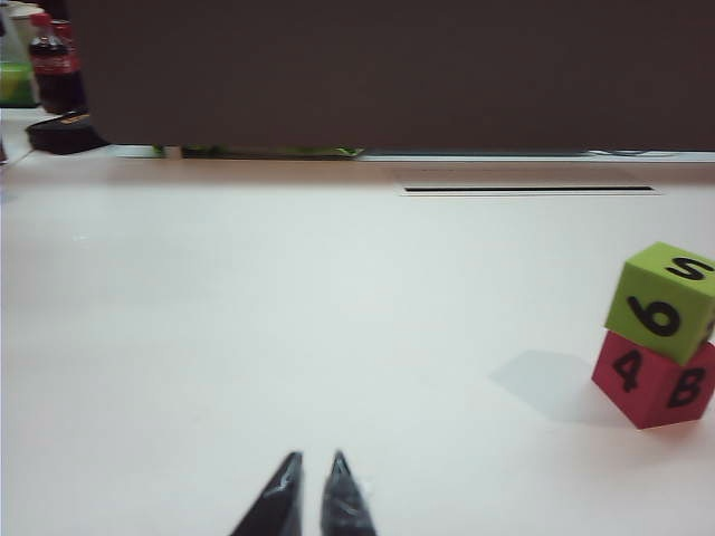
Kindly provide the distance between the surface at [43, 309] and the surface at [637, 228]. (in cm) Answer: about 62.9 cm
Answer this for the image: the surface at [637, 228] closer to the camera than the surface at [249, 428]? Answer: no
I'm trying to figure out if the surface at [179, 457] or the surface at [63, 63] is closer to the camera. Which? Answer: the surface at [179, 457]
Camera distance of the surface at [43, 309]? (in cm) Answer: about 40.3 cm
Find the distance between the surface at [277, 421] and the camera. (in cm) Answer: about 31.4 cm
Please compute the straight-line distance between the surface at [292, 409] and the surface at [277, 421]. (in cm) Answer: about 1.3 cm
